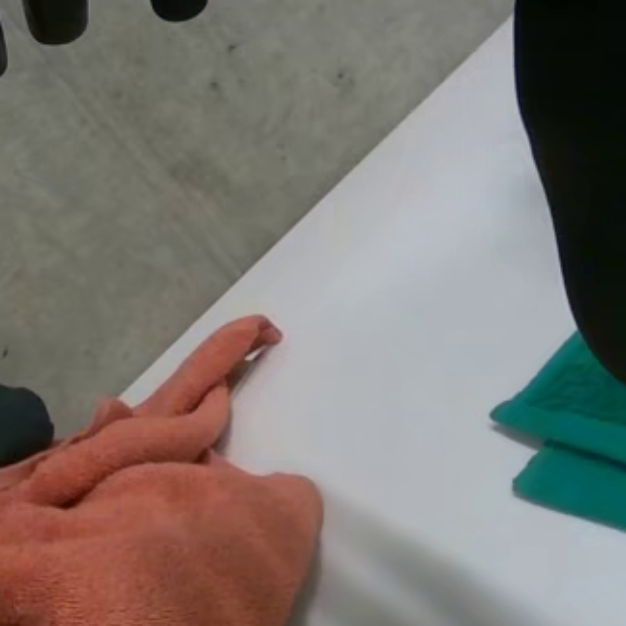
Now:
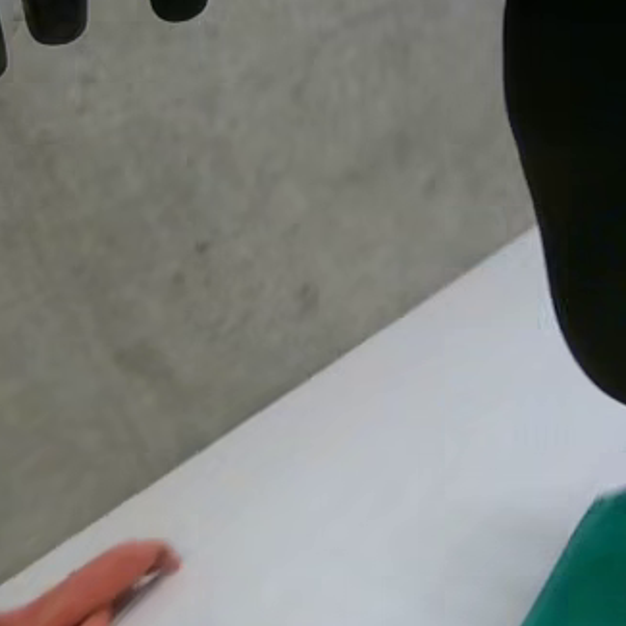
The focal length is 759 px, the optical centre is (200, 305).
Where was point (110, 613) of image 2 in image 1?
[227, 387]
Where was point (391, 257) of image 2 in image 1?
[422, 23]
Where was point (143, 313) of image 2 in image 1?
[187, 125]
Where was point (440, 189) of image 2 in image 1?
out of view
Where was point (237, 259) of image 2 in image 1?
[268, 53]
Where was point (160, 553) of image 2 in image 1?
[261, 327]
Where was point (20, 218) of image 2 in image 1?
[47, 52]
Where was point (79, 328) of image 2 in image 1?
[129, 152]
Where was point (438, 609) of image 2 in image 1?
[544, 295]
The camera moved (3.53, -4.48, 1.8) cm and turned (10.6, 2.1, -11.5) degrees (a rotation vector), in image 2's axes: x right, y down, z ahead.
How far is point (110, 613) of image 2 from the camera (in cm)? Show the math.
In image 1: (227, 387)
Lens distortion: small
Without the rotation = (227, 387) rotated by (-10.6, -2.1, 11.5) degrees = (168, 534)
Disparity in y = 534 − 613 = -79 px
Pixels from centre = 534 − 305 = 229 px
Depth = (focal length × move down − pixels from centre × move ahead) / disparity = (759 × (-4.48) − 229 × 1.8) / (-79) = (-3400.32 − 412.2) / (-79) = -3812.52 / (-79) = 48.3 cm
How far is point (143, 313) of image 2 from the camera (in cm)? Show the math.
In image 1: (187, 125)
Lens distortion: small
Without the rotation = (187, 125) rotated by (-10.6, -2.1, 11.5) degrees = (181, 266)
Disparity in y = 266 − 313 = -47 px
Pixels from centre = 266 − 305 = -39 px
Depth = (focal length × move down − pixels from centre × move ahead) / disparity = (759 × (-4.48) − (-39) × 1.8) / (-47) = (-3400.32 − (-70.2)) / (-47) = -3330.12 / (-47) = 70.9 cm
